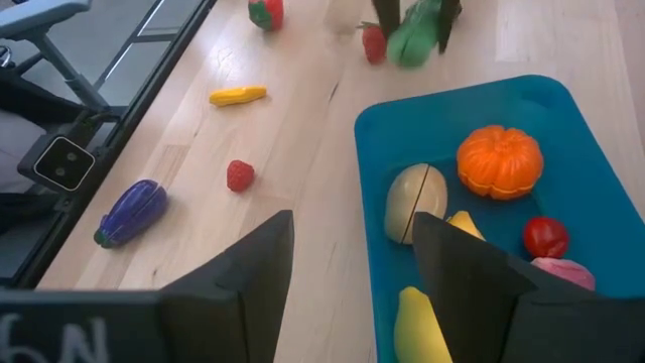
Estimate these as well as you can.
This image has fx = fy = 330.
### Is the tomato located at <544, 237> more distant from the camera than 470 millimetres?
no

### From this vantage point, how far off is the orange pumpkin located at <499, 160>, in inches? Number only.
8.3

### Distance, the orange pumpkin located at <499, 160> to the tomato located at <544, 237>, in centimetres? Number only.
5.4

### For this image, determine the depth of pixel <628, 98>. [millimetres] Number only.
256

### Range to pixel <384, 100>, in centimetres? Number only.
31.6

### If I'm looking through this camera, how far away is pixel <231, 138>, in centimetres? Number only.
34.3

